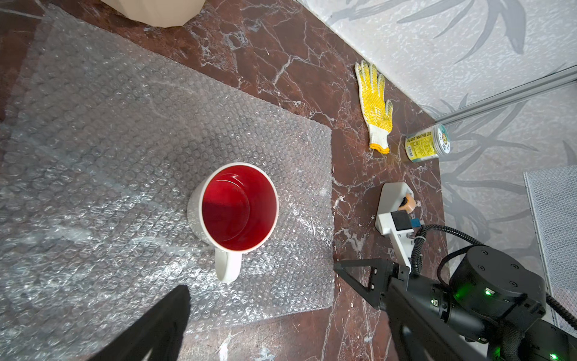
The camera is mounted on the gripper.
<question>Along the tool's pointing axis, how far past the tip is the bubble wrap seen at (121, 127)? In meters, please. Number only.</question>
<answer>0.162</answer>
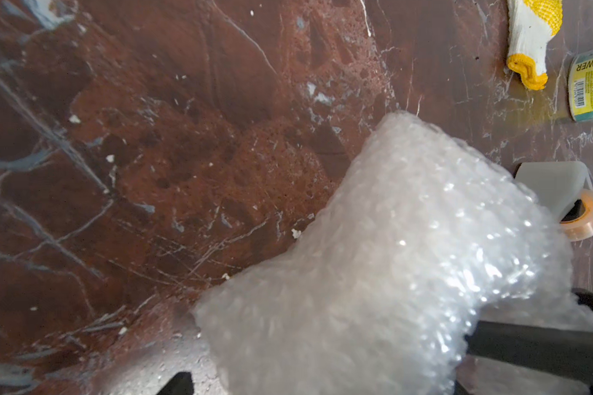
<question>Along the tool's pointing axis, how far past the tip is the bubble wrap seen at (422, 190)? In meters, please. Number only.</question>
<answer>0.025</answer>
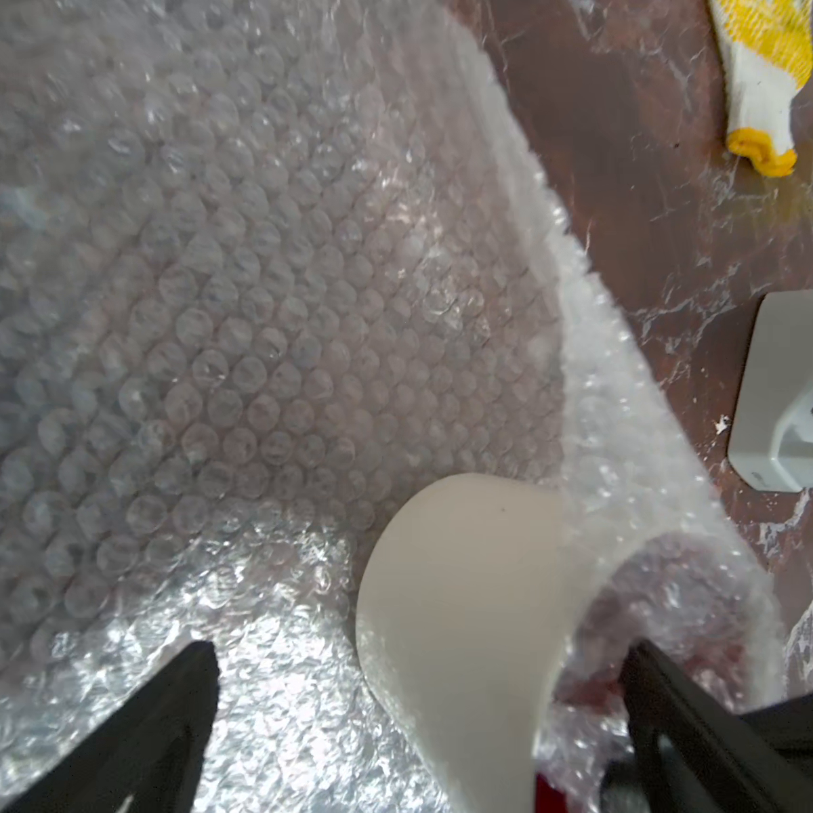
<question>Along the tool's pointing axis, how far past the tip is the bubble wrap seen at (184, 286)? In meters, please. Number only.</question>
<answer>0.063</answer>
